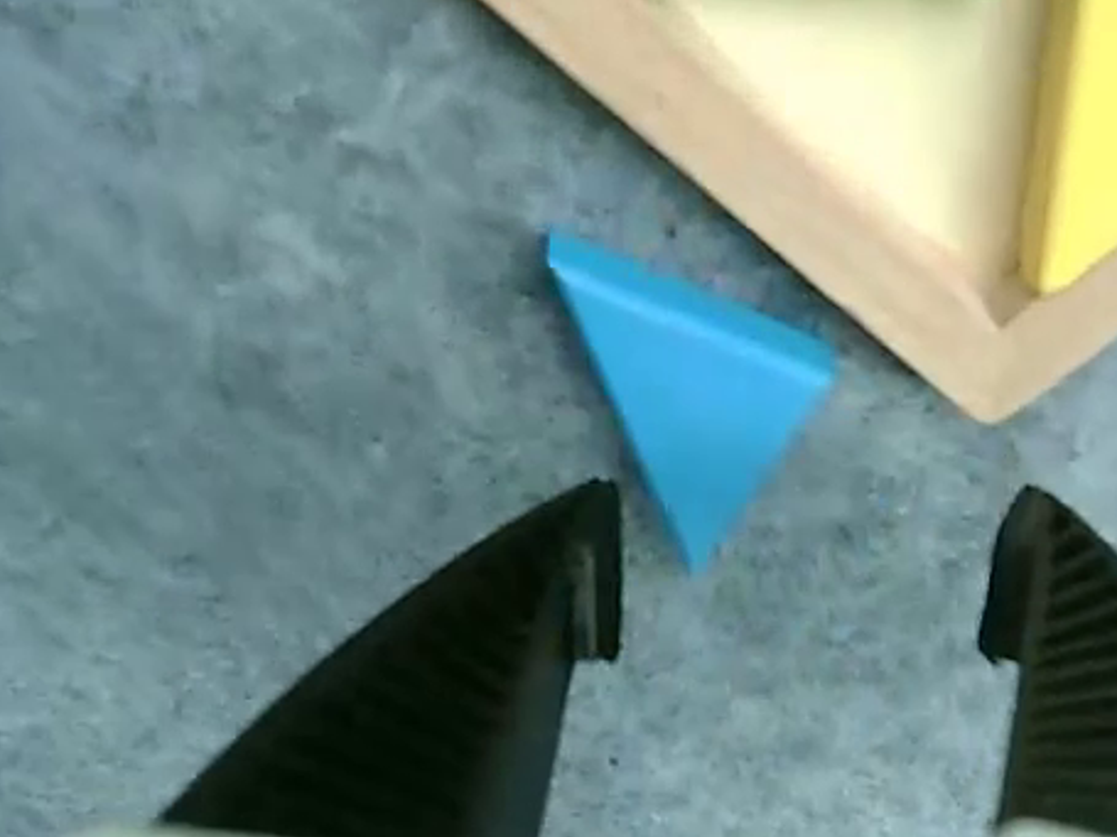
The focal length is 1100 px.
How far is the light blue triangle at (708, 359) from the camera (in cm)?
12.0
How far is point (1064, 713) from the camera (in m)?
0.088
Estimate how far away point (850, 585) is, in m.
0.147
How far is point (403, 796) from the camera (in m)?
0.080
